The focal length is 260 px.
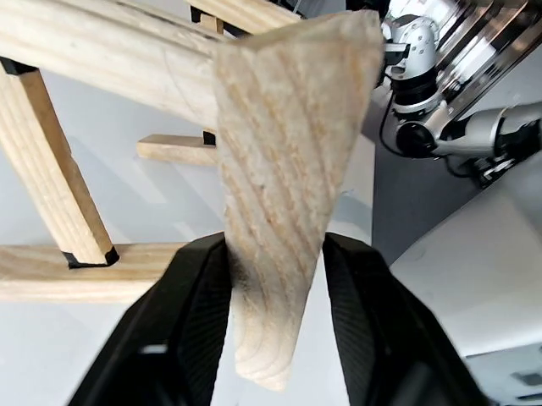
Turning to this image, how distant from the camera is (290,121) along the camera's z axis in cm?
6.2

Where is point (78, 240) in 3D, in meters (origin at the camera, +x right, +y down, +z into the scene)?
(-0.100, 0.010, 0.130)

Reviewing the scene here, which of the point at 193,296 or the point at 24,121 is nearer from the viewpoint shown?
the point at 193,296

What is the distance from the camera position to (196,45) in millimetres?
68

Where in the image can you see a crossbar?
[174, 149]

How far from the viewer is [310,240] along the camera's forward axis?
0.075 m

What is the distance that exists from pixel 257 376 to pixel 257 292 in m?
0.061

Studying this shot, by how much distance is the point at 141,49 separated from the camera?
0.225ft

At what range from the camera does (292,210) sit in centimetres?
7.1

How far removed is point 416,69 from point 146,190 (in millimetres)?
391

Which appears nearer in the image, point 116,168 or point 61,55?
point 61,55

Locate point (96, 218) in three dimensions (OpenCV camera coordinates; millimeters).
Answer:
(-91, -1, 130)

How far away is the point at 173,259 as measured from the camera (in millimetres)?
71

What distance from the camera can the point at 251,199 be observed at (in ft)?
0.230

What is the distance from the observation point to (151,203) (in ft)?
0.967

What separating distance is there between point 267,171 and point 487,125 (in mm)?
414

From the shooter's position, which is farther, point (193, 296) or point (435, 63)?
point (435, 63)

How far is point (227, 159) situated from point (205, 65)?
0.026m
